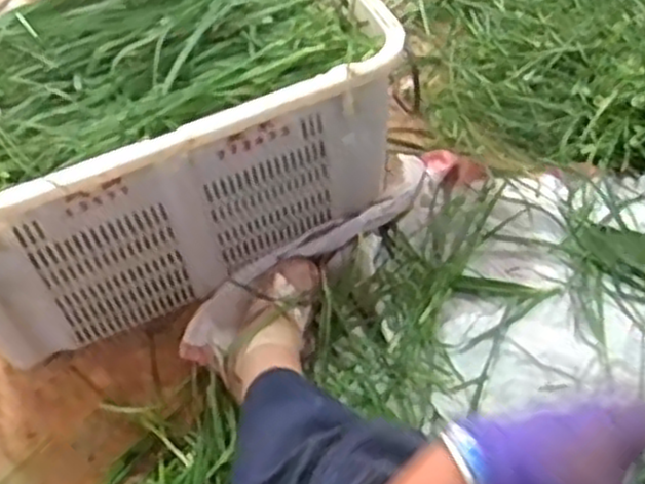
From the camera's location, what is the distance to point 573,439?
0.390 metres

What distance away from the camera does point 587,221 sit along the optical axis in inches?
47.02

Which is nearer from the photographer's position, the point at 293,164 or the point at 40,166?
the point at 40,166

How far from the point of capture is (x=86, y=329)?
1.159 metres

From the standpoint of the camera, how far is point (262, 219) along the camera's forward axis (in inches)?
45.06

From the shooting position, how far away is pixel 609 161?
4.144ft

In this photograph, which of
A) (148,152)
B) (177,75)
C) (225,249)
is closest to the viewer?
(148,152)

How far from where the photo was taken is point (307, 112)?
101.6 cm

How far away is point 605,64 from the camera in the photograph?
141.0 cm

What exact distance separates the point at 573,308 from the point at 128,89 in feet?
2.227

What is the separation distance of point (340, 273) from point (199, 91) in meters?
0.363

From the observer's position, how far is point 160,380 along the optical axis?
116.0 cm

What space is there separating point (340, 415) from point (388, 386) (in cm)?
24.8

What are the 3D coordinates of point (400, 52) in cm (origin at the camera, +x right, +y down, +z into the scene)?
(9.7, -23.6, 99.5)

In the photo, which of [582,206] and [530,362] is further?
[582,206]

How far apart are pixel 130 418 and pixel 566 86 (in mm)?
911

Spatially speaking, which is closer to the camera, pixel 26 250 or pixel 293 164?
pixel 26 250

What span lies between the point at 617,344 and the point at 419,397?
0.288 m

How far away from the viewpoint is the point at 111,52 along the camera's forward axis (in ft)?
3.533

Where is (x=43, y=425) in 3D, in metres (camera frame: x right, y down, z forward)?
(-0.375, 0.246, 1.134)

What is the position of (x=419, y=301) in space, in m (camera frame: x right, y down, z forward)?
(0.140, 0.084, 1.164)

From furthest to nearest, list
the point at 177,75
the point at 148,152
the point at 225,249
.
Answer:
the point at 225,249
the point at 177,75
the point at 148,152

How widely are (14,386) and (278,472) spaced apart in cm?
52.9
